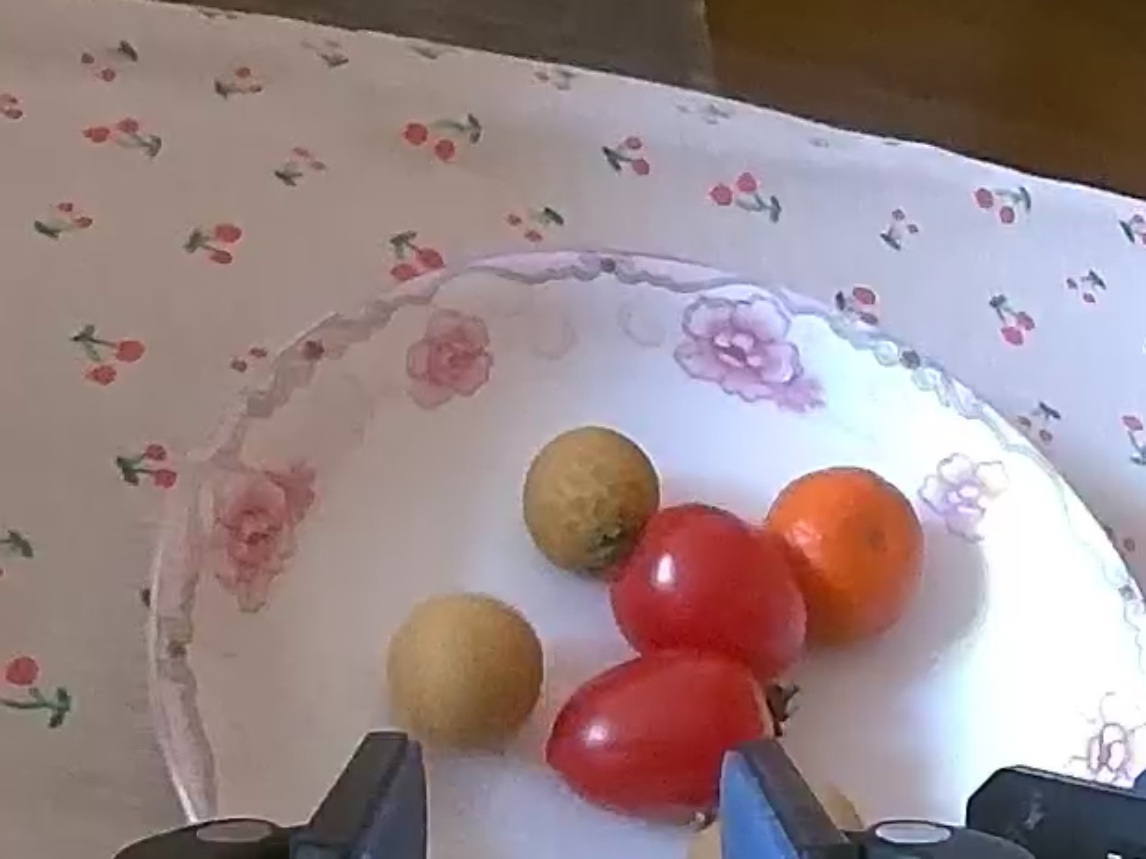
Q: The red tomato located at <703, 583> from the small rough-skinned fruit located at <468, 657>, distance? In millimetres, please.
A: 43 mm
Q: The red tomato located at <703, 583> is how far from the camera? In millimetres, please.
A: 238 mm
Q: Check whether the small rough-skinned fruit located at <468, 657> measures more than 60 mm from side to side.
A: no
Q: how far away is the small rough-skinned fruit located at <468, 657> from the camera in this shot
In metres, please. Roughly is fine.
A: 0.23 m
